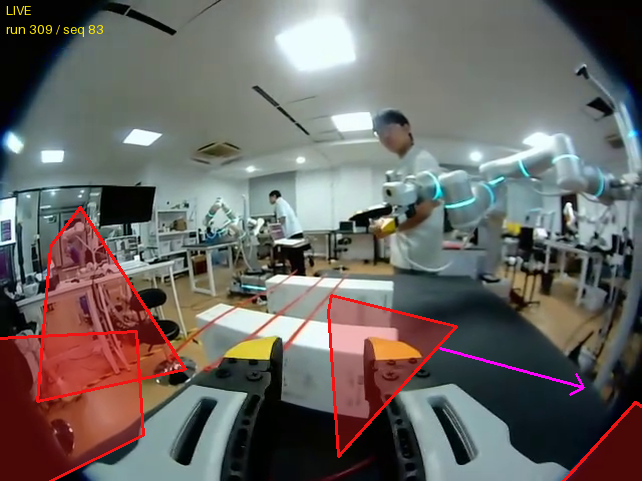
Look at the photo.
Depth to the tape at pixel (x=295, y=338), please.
Approximately 0.23 m
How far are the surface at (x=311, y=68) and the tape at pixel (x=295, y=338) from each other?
Approximately 2.41 m
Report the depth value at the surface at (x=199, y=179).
Approximately 4.49 m
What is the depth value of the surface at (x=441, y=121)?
Approximately 2.64 m
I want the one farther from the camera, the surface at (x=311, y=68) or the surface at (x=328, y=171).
The surface at (x=328, y=171)
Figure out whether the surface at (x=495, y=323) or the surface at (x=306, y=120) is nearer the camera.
The surface at (x=495, y=323)
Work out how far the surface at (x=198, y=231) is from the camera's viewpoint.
Approximately 4.37 m
